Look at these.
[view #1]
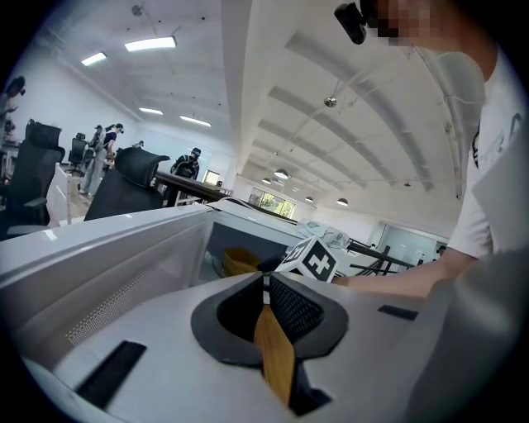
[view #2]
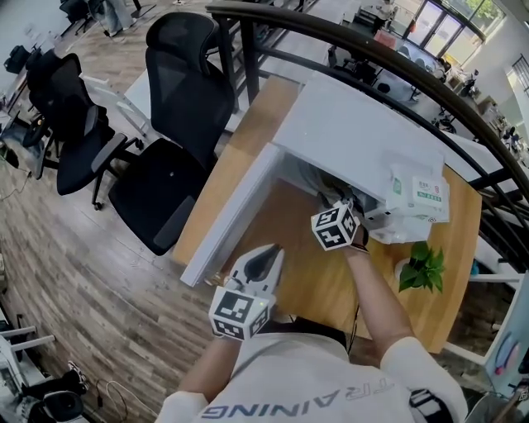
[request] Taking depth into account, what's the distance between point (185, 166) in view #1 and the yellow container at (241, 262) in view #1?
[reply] 1.81 metres
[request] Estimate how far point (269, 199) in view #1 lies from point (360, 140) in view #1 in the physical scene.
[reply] 4.48 metres
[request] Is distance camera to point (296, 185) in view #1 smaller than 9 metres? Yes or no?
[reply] Yes
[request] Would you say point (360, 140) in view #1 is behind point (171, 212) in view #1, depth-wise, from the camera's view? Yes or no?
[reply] Yes
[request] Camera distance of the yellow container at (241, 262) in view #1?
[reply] 0.46 metres
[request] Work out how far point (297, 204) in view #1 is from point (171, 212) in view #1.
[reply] 6.57 metres
